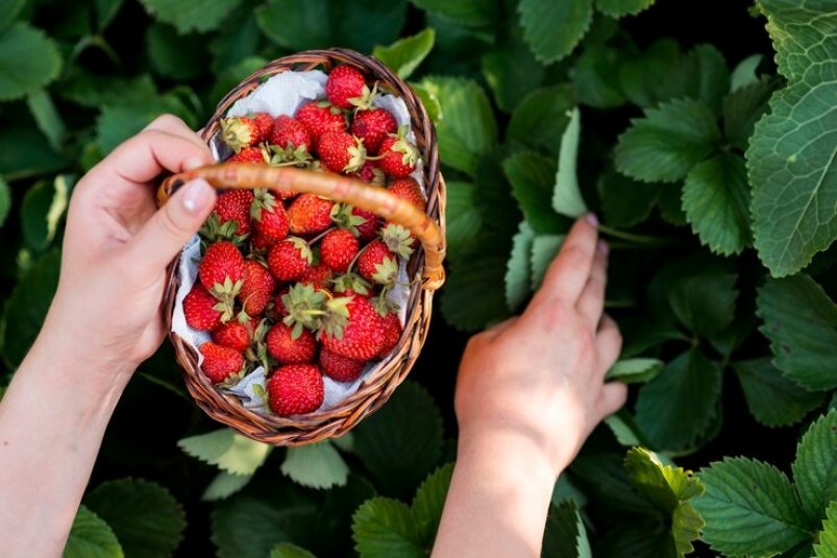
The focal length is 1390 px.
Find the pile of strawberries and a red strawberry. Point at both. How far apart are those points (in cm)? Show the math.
Pile of strawberries: at (305, 250), depth ~ 72.4 cm
Red strawberry: at (352, 328), depth ~ 70.1 cm
Gap across the image ~ 4.7 cm
Depth gap = 72.4 - 70.1 = 2.3 cm
Total distance = sqrt(gap across the image**2 + depth gap**2) = sqrt(4.7**2 + 2.3**2) = 5.2 cm
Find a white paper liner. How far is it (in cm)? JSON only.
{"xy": [285, 104], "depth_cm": 76.0}
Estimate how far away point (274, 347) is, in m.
0.725
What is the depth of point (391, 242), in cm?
72.2
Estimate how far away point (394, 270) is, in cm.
71.8
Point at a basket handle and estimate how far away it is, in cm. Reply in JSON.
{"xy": [330, 192], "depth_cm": 61.9}
